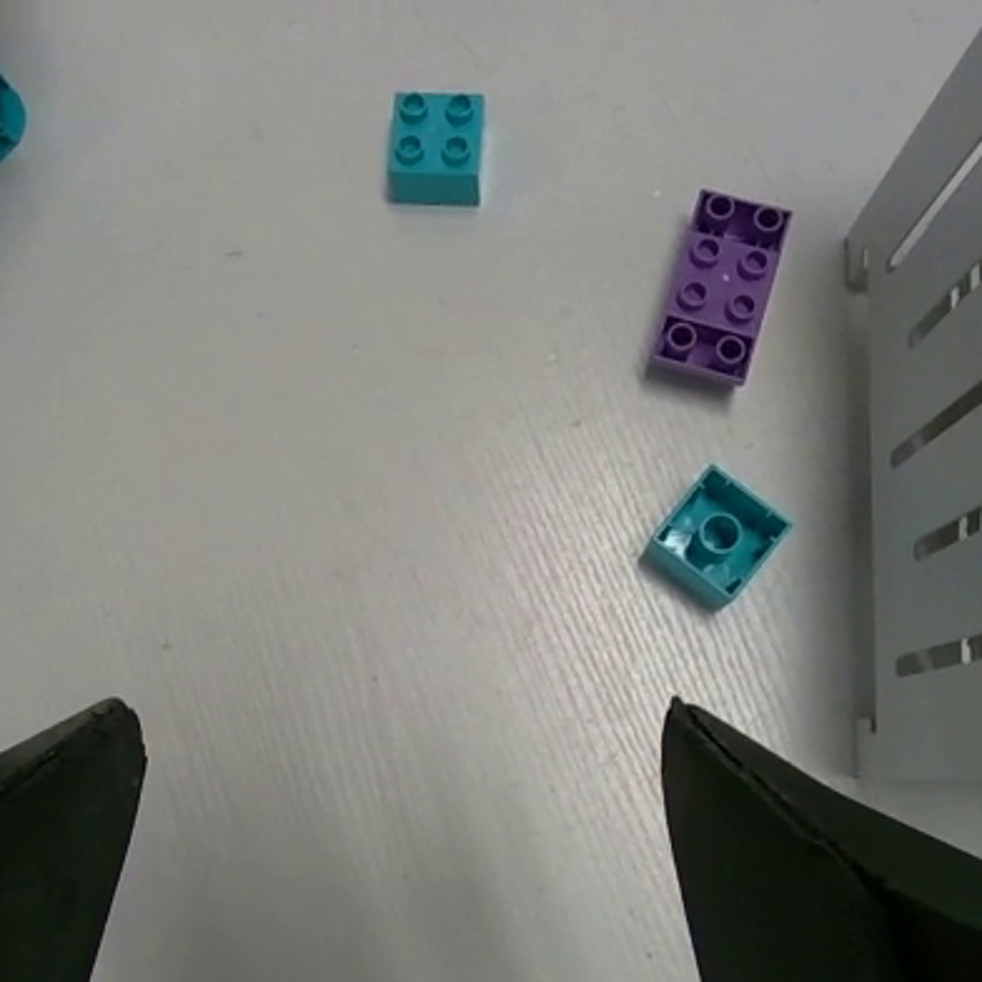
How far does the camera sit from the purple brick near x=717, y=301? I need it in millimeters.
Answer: Approximately 320 millimeters
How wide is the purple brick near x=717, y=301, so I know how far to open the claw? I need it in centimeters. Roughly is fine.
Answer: Approximately 3 centimeters
